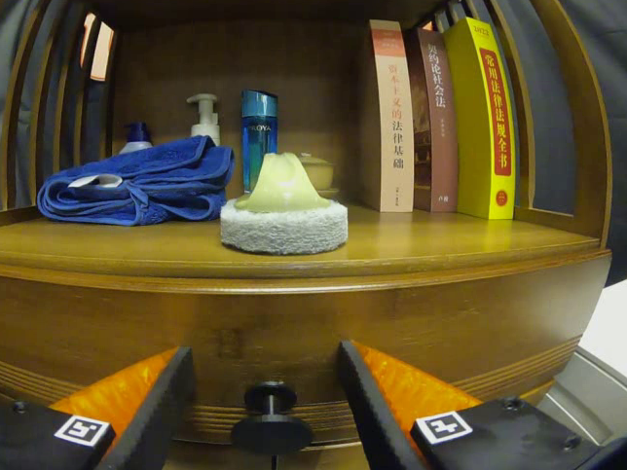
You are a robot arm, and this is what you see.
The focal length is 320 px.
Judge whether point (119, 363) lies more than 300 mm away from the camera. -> no
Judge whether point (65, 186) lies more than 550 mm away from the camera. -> no
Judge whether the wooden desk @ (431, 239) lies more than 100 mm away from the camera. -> yes
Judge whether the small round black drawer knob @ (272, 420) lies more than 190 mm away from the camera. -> no
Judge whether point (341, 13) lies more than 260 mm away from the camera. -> yes
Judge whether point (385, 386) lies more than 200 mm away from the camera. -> no
